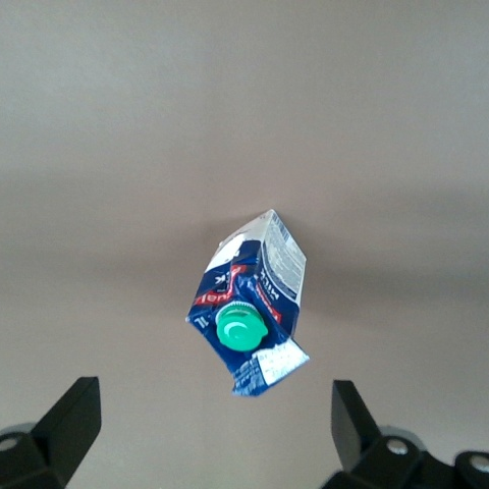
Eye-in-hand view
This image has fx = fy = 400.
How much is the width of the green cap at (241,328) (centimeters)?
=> 3.4cm
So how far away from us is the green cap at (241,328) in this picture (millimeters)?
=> 270mm
